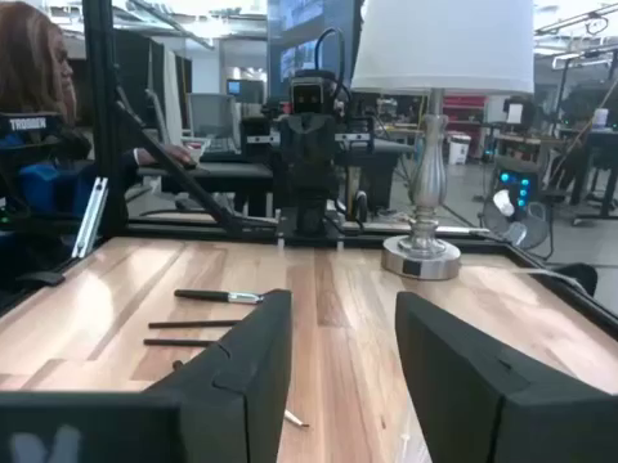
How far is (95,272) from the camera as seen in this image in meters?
0.601

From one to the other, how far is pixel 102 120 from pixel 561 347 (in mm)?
740

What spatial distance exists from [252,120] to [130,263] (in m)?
0.287

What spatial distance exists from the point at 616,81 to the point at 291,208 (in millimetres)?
4808

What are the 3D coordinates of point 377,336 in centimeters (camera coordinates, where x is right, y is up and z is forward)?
(7.8, -11.9, 47.6)

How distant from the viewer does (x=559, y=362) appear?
1.451ft

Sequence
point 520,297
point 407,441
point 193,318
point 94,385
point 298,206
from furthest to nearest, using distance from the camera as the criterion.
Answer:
point 298,206, point 520,297, point 193,318, point 94,385, point 407,441

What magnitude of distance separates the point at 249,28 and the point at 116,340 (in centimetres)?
469.4

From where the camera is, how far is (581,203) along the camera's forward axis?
171.17 inches

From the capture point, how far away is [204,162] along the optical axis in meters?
1.219

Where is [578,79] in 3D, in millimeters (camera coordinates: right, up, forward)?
(2882, 1633, 4469)

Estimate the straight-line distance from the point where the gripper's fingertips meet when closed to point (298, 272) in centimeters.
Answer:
53.7

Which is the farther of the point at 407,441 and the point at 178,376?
the point at 407,441

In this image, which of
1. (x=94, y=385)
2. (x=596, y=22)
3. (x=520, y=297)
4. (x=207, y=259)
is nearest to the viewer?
(x=94, y=385)

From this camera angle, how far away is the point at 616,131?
416.6 centimetres

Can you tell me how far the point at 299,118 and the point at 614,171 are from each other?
4914mm

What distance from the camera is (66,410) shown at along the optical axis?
35 millimetres

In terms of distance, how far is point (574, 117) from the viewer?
4229 mm

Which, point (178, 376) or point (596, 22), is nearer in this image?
point (178, 376)

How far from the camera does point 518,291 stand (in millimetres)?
613

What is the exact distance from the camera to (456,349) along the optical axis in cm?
7.3

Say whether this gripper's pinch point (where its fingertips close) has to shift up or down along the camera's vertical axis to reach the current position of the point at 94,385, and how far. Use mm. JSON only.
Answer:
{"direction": "down", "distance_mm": 117}

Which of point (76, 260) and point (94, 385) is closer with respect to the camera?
point (94, 385)

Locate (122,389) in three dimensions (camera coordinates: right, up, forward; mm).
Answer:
(-164, -139, 365)

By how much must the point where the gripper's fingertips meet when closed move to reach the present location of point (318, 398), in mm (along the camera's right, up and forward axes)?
(-1, -126, 254)

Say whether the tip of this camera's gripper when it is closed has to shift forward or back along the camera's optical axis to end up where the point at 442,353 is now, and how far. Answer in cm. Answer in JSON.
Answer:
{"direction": "back", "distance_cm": 3.2}

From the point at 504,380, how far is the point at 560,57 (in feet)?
18.358
